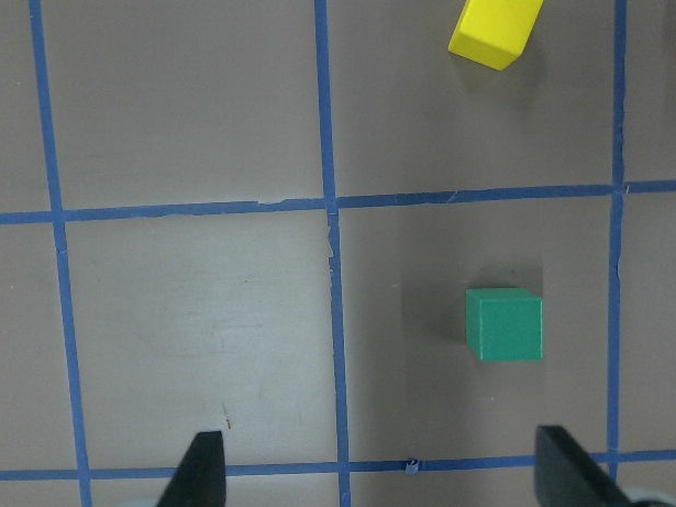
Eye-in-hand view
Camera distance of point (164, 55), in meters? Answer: The depth is 0.427 m.
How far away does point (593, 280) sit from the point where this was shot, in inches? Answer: Roughly 17.3 in from the viewpoint.
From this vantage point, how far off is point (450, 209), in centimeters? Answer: That's 43.6 cm.
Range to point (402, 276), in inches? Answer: It's 17.4 in away.
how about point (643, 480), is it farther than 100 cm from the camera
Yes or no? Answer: no
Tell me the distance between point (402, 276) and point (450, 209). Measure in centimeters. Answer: Roughly 7.0 cm.
